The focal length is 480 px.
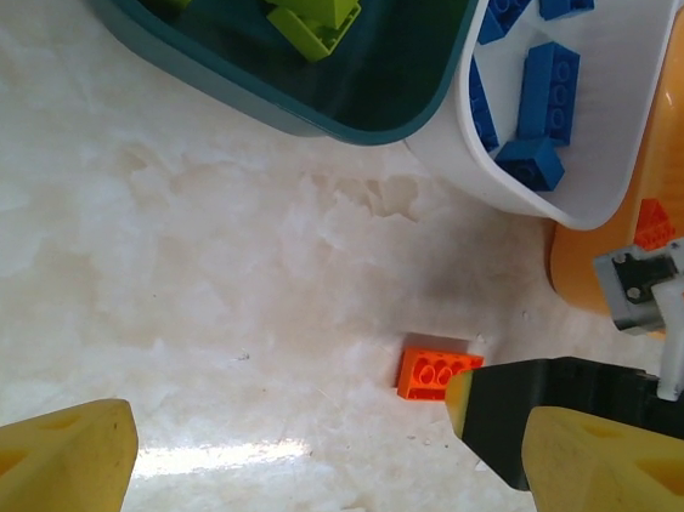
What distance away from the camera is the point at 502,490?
375 mm

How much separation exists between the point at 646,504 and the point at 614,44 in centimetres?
36.8

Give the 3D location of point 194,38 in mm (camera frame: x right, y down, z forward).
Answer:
(-68, -100, 216)

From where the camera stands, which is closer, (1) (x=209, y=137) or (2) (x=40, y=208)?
(2) (x=40, y=208)

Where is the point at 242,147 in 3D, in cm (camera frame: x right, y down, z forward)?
(-5.0, -5.4, 23.6)

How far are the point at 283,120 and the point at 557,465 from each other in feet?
0.53

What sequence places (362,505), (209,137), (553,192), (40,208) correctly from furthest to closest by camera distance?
(553,192) → (362,505) → (209,137) → (40,208)

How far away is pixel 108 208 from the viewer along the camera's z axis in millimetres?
205

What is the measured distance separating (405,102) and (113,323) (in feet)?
0.55

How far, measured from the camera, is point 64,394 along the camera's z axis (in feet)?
0.66

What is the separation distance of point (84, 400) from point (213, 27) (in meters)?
0.18

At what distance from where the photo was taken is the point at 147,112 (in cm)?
21.0

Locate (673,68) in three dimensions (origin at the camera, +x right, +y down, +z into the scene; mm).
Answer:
(285, -161, 414)

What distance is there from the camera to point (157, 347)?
0.727 ft

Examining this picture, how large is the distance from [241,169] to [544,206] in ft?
0.54

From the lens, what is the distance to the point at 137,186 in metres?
0.21

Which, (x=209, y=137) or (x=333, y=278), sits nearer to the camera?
(x=209, y=137)

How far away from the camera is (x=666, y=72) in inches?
12.79

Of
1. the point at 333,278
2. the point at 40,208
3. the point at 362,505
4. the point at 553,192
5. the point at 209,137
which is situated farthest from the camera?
the point at 553,192

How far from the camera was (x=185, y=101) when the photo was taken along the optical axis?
0.22 meters

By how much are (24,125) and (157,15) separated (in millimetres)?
74

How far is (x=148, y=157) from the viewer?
21.2cm

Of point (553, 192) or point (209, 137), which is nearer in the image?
point (209, 137)
